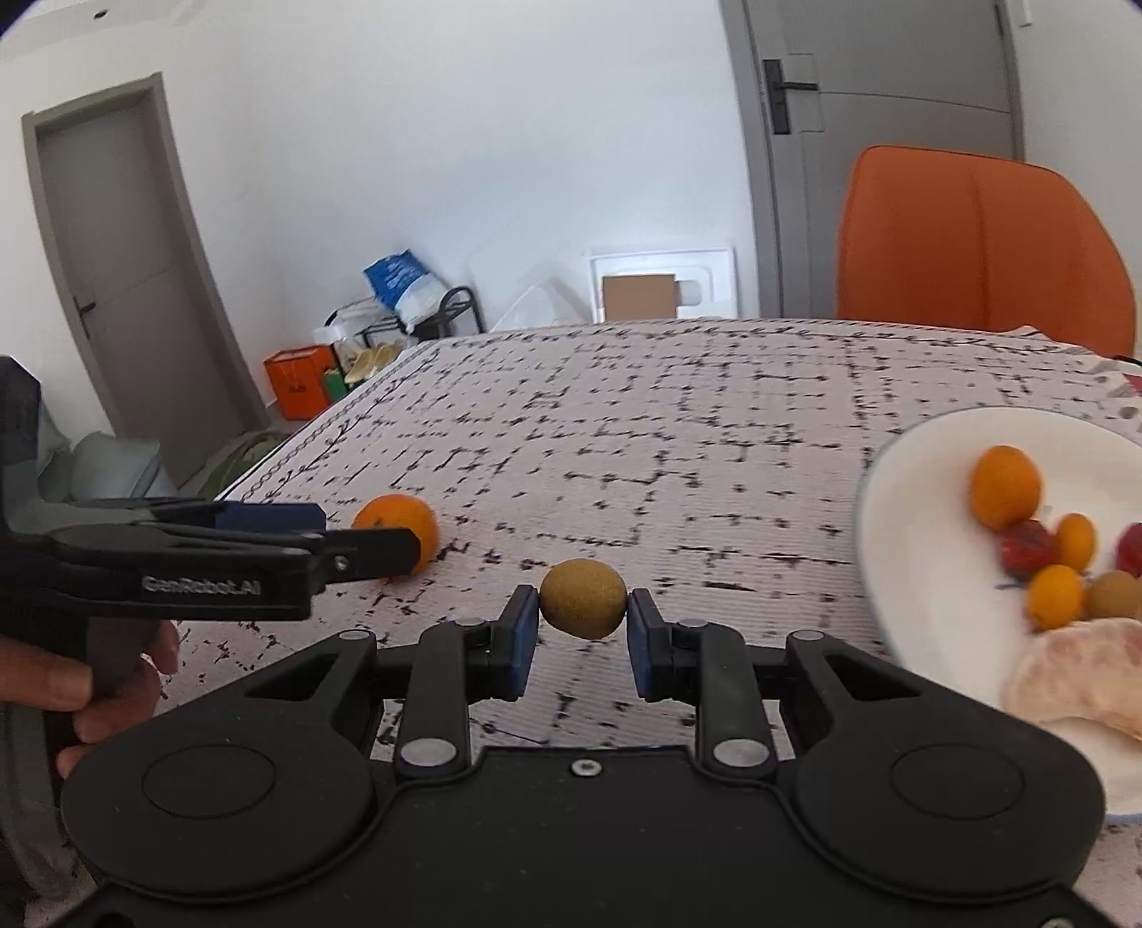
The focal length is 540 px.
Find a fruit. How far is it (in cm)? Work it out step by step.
Position in the image: (580, 594)
Edge pixels: (575, 636), (590, 559)
Span in the image = √((590 - 575)² + (636 - 559)²) = 78 px
True span ≈ 2.0 cm
Depth = focal length · true span / span in the image = 540 · 2.0 / 78 = 13.8 cm
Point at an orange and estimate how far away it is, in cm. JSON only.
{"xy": [394, 510], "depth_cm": 23.5}
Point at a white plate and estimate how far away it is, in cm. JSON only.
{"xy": [946, 604], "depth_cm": 16.5}
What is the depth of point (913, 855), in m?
0.034
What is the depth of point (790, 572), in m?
0.204
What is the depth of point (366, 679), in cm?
8.0
